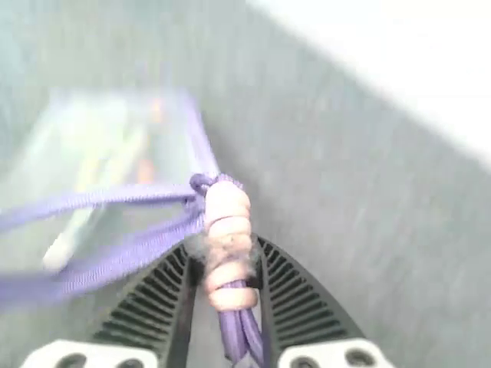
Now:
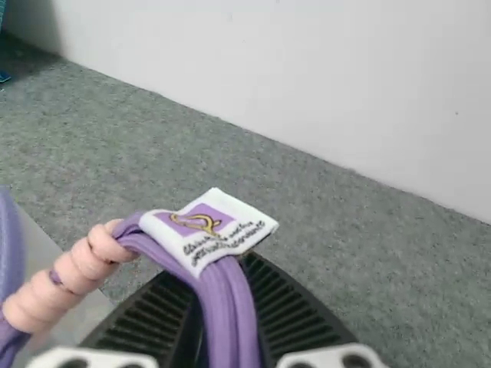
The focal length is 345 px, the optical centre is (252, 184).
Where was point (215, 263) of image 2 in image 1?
moved
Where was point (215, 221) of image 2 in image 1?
moved
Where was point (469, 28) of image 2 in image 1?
out of view
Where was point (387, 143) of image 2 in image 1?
out of view
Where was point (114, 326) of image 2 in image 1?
on the gripper
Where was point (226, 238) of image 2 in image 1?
moved
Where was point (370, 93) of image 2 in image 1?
out of view
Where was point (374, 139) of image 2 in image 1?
out of view
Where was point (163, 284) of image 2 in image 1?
on the gripper
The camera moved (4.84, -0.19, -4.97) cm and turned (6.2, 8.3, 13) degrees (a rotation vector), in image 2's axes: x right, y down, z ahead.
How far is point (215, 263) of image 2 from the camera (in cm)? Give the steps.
Match in image 1: it moved, so can't triangulate
Depth ≈ 9.5 cm
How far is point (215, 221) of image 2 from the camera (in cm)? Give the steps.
Match in image 1: it moved, so can't triangulate
Depth ≈ 11.2 cm
